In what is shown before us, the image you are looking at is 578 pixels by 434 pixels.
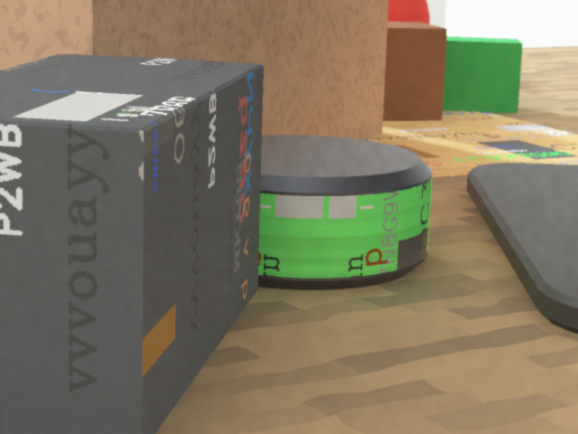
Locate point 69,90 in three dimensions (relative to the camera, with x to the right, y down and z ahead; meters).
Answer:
(-0.051, -0.030, 0.306)

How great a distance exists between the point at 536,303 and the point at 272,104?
7.85 inches

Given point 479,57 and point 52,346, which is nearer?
point 52,346

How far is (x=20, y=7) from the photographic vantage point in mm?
413

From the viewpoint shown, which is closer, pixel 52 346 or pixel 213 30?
pixel 52 346

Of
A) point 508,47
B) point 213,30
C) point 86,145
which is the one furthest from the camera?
point 508,47

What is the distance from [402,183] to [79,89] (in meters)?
0.124

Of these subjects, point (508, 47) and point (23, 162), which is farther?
point (508, 47)

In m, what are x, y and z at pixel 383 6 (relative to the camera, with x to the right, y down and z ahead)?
(0.049, -0.108, 0.671)

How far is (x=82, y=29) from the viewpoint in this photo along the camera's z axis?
1.333ft

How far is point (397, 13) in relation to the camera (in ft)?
3.054

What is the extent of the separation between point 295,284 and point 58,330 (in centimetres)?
13.4

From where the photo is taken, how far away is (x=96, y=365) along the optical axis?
26.8 cm

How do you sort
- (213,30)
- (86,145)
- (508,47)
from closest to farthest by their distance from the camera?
1. (86,145)
2. (213,30)
3. (508,47)

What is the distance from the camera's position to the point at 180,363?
299 millimetres

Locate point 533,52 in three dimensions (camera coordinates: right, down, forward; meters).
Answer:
(0.216, -0.145, 1.153)

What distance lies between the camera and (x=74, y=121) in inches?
10.30

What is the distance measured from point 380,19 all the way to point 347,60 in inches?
2.04

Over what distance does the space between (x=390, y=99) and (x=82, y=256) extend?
48.1cm

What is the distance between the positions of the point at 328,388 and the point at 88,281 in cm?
7.6

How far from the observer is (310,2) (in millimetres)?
574

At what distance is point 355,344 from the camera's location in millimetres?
346

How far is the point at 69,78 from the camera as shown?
329 mm
